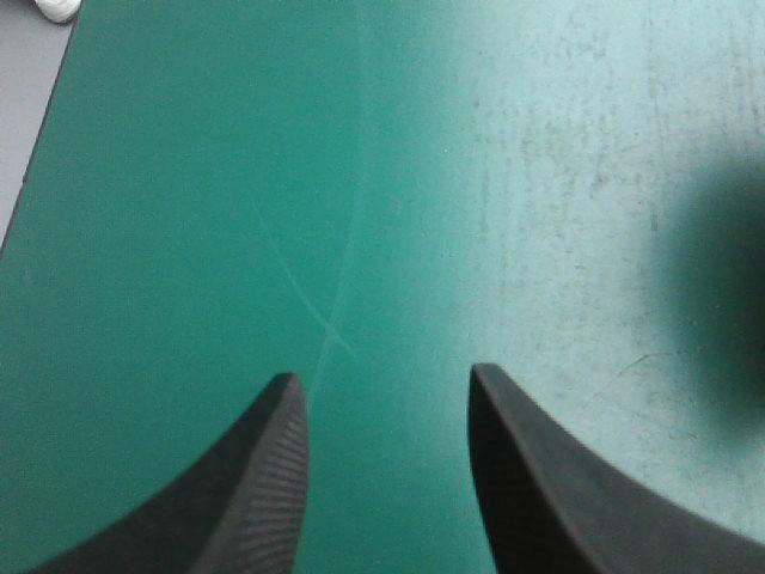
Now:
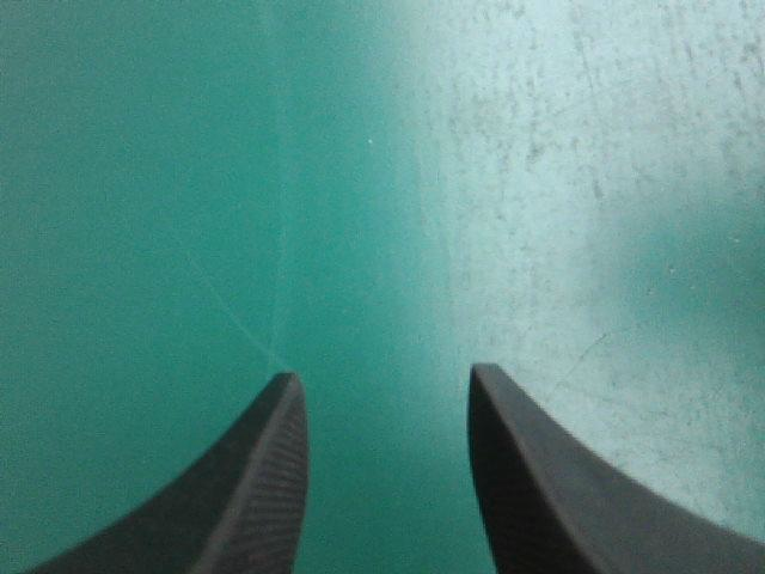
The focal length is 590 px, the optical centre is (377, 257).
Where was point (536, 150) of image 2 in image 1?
[600, 179]
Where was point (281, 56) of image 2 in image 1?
[373, 64]
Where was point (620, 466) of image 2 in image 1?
[646, 478]
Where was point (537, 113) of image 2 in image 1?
[605, 146]
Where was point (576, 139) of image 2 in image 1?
[640, 175]
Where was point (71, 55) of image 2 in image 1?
[182, 38]
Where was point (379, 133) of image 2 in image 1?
[455, 145]
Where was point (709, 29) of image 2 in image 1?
out of view
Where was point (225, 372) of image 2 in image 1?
[287, 339]
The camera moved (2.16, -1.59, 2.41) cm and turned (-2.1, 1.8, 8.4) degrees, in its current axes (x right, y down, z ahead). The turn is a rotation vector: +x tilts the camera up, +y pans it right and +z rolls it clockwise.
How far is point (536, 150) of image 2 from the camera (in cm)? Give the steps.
In image 1: (600, 179)
Lens distortion: small
Corrected for the turn = (600, 179) rotated by (2.1, -1.8, -8.4) degrees = (565, 128)
Disparity in x = 565 - 536 = 29 px
Pixels from centre = 565 - 377 = 188 px
Depth = (focal length * move right - pixels from centre * move ahead) / disparity = (590 * 2.16 - 188 * 2.41) / 29 = (1274.4 - 453.08) / 29 = 821.32 / 29 = 28.3 cm
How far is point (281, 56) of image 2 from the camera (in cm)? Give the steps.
In image 1: (373, 64)
Lens distortion: small
Corrected for the turn = (373, 64) rotated by (2.1, -1.8, -8.4) degrees = (324, 44)
Disparity in x = 324 - 281 = 43 px
Pixels from centre = 324 - 377 = -53 px
Depth = (focal length * move right - pixels from centre * move ahead) / disparity = (590 * 2.16 - (-53) * 2.41) / 43 = (1274.4 - (-127.73)) / 43 = 1402.13 / 43 = 32.6 cm
